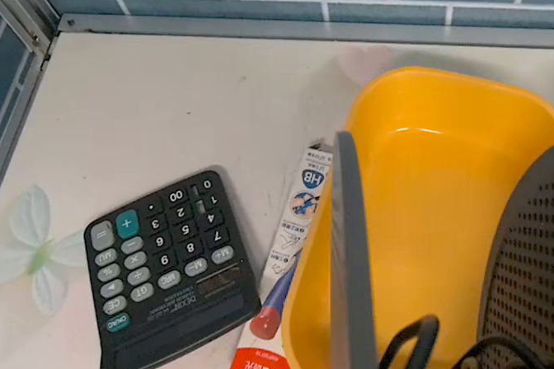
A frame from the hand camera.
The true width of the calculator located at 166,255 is 12.0 cm.
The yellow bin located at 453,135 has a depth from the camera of 47.2 cm.
